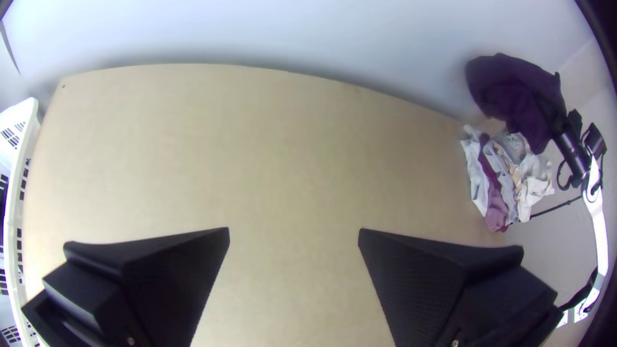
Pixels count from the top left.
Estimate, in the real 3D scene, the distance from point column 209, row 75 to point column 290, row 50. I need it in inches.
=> 8.4
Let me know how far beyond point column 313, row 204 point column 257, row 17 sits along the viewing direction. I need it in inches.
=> 1.9
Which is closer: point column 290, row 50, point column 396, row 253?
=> point column 396, row 253
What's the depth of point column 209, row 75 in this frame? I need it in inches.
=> 12.3
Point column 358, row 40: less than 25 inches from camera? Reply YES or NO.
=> YES.
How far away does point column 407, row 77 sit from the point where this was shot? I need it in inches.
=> 20.4
